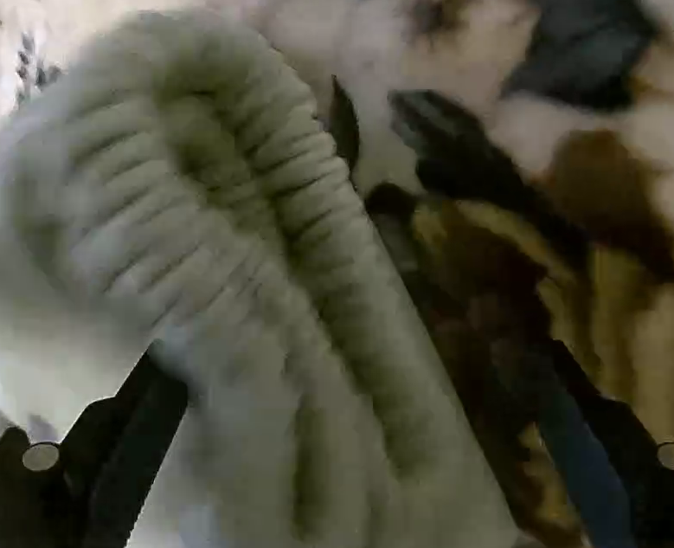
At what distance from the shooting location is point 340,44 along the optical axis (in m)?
0.21

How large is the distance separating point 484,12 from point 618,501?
0.537 feet

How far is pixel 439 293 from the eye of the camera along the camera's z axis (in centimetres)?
20.6

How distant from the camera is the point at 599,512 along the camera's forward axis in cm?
7.6

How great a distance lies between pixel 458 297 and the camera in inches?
7.92

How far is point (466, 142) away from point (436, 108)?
0.02m

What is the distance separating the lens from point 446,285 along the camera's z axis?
0.20 m

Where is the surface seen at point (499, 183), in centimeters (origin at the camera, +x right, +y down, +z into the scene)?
(5.7, -3.1, 18.0)

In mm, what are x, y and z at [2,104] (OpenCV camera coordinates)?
(-362, -169, 469)

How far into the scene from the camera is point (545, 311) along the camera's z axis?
0.584ft

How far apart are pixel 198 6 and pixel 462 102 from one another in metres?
0.16

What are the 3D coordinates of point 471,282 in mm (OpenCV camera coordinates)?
(50, 4, 196)

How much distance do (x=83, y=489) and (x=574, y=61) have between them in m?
0.18

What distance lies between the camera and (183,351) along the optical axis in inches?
4.57

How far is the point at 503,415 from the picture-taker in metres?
0.20

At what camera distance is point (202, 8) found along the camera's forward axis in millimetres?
251

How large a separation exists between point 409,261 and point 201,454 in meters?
0.12

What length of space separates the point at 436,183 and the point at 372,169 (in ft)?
0.10
